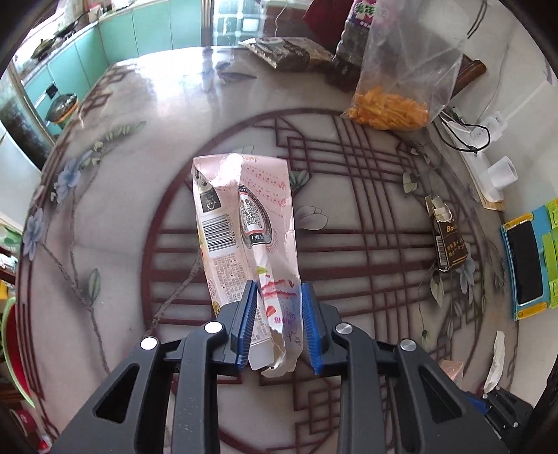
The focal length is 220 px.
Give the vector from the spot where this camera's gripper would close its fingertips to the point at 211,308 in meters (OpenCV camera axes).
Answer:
(-0.051, 0.021, 0.020)

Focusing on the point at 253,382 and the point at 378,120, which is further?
the point at 378,120

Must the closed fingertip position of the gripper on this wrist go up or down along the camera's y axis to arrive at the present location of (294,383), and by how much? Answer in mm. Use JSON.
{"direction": "down", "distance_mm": 83}

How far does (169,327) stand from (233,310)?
3.46 inches

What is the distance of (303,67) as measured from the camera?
268 millimetres

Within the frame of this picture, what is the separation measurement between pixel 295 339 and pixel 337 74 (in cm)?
35.7

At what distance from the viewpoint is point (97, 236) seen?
14.8cm

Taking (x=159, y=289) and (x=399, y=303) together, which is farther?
(x=399, y=303)

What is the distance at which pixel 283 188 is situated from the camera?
0.16 meters

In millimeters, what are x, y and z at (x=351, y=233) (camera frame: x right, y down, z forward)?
(67, -1, 192)

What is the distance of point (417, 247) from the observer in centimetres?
20.2

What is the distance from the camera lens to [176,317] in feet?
0.47

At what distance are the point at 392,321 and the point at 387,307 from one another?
15mm

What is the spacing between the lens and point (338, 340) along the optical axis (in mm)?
73

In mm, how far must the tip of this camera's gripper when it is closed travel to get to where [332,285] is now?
61

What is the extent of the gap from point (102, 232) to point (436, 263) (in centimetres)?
35.6

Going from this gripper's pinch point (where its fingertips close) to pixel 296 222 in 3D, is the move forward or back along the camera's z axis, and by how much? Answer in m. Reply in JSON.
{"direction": "forward", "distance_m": 0.055}

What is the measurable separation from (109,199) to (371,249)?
26.4 centimetres

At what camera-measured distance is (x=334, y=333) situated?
0.246 feet

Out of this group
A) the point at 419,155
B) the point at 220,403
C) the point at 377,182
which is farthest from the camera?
the point at 419,155

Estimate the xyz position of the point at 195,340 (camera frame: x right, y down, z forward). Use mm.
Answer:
(-31, 39, 69)

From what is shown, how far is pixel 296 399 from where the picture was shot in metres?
0.14

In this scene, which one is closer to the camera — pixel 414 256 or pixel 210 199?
pixel 210 199

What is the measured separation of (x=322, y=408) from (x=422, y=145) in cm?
38.3

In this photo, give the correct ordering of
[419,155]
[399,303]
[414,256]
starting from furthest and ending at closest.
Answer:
1. [419,155]
2. [414,256]
3. [399,303]

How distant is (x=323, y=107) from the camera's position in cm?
25.1

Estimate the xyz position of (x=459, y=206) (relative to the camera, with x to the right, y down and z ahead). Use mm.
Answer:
(280, -45, 245)
